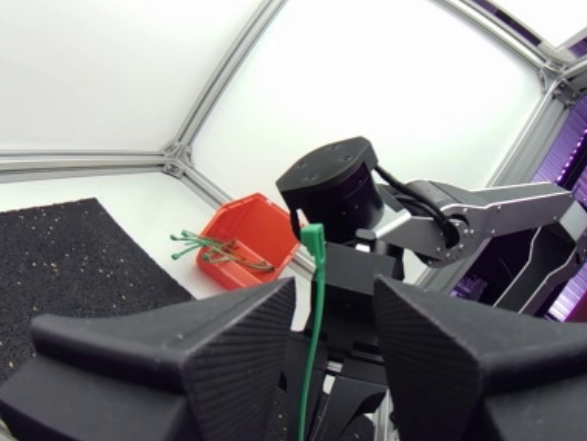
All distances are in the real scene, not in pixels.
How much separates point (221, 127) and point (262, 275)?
0.411 metres

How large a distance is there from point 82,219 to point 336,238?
0.434 meters

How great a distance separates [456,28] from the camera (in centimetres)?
68.2

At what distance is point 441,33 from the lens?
27.35 inches

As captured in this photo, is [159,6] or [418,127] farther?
[418,127]

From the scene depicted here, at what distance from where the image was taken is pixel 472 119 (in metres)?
0.714

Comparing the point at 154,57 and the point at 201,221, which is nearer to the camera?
the point at 154,57

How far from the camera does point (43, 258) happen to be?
1.196 feet

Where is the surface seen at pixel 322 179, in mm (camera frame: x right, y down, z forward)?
(18, -26, 219)

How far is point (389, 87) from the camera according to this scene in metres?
0.753

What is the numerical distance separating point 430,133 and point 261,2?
546 millimetres

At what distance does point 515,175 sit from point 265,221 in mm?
584

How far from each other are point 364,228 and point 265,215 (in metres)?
0.524

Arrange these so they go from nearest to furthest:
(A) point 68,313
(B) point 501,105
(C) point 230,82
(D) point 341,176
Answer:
(D) point 341,176 < (A) point 68,313 < (B) point 501,105 < (C) point 230,82

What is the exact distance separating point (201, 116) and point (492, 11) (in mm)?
818

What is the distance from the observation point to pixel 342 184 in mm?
218

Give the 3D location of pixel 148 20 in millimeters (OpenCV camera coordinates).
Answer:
(-284, -363, 540)

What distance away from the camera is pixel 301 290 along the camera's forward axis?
2.517 ft

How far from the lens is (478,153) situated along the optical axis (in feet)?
2.373

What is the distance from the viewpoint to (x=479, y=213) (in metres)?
0.262

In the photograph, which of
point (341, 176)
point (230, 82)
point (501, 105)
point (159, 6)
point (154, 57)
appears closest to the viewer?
point (341, 176)

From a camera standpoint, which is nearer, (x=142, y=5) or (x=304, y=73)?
(x=142, y=5)

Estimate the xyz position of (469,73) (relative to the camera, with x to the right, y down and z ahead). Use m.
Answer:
(0.409, -0.345, 0.695)
